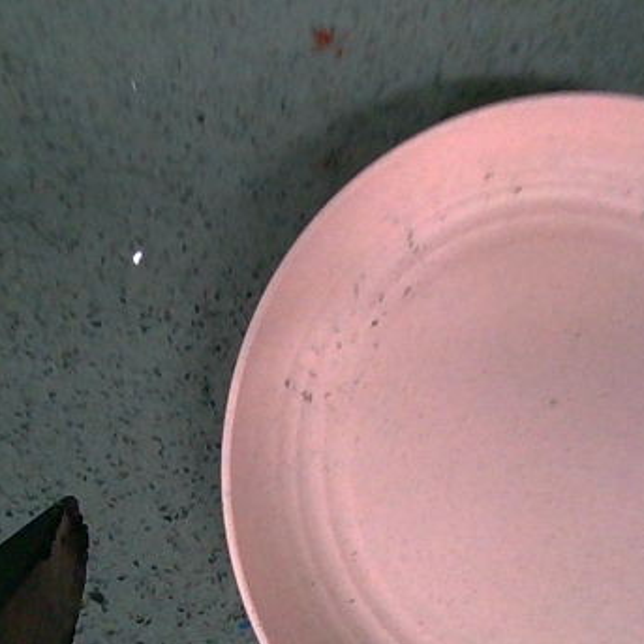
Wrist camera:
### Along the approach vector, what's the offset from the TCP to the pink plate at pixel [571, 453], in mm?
118 mm

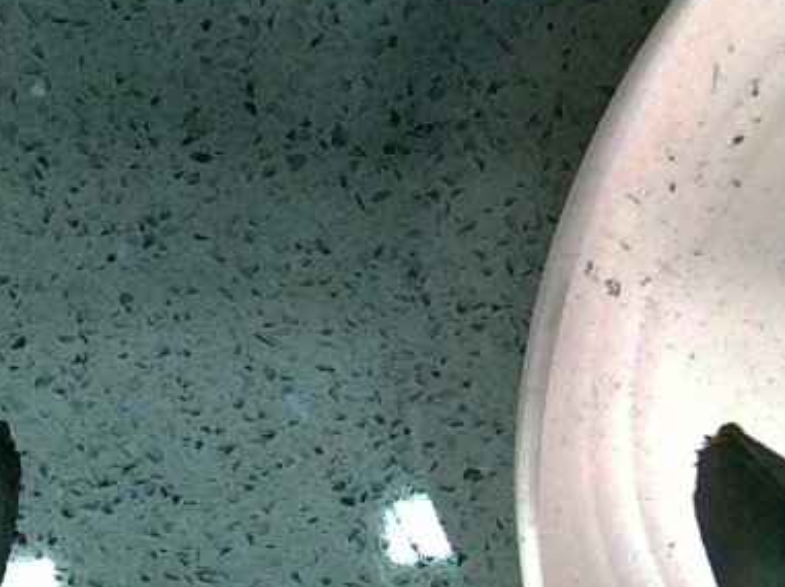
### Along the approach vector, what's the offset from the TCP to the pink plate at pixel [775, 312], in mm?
42 mm

